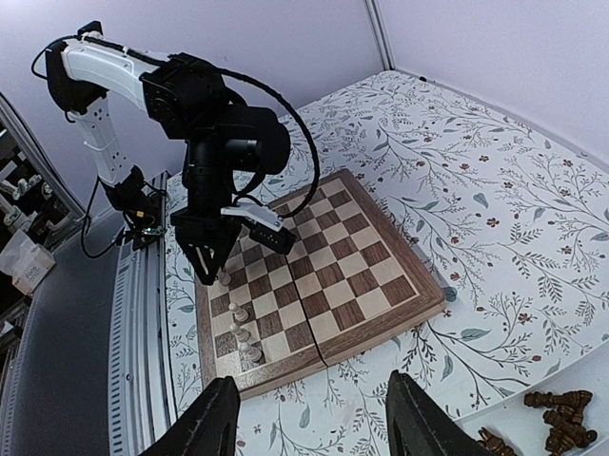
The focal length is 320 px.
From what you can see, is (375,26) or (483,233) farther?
(375,26)

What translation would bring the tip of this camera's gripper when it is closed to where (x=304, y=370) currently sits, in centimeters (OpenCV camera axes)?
(-0.2, 9.9, 22.2)

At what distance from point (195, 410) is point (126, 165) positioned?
620 mm

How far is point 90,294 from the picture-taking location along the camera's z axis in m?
0.572

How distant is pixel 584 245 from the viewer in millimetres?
297

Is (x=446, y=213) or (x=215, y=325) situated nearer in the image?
(x=215, y=325)

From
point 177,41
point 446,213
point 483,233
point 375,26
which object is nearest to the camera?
point 483,233

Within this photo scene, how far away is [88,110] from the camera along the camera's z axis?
41.8 cm

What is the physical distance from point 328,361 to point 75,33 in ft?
2.882

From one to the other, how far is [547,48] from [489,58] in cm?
15.1

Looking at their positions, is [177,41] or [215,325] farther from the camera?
[177,41]

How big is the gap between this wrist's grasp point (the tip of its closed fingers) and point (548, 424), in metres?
0.252

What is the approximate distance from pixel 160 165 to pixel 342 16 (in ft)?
2.175

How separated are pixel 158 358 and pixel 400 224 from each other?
1.283 feet

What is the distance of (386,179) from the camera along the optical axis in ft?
1.668

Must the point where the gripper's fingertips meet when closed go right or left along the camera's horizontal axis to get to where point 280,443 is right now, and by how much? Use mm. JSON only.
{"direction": "left", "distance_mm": 28}

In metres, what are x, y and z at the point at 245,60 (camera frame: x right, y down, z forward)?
(-0.159, -0.433, 0.764)

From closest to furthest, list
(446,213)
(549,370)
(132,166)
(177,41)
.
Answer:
(549,370) → (446,213) → (132,166) → (177,41)

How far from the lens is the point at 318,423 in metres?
0.285

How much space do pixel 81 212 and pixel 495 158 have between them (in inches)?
41.53

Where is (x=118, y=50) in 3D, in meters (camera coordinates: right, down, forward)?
(-0.232, -0.217, 0.316)

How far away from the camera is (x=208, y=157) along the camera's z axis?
33.6 centimetres

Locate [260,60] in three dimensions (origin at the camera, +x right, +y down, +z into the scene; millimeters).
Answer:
(-121, -438, 778)

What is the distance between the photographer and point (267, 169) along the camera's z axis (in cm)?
32.9

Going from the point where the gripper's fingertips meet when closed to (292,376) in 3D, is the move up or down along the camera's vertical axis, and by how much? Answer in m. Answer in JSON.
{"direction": "down", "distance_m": 0.106}

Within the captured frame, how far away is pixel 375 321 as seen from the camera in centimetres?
32.0

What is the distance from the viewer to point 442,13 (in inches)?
21.94
